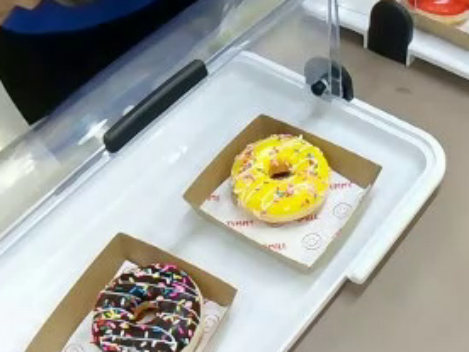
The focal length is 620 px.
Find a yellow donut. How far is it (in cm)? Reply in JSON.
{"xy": [281, 172], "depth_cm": 58.3}
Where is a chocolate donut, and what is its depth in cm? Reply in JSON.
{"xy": [145, 320], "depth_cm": 47.3}
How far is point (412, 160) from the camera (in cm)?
60.1
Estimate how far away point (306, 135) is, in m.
0.60
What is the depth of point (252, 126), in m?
0.61
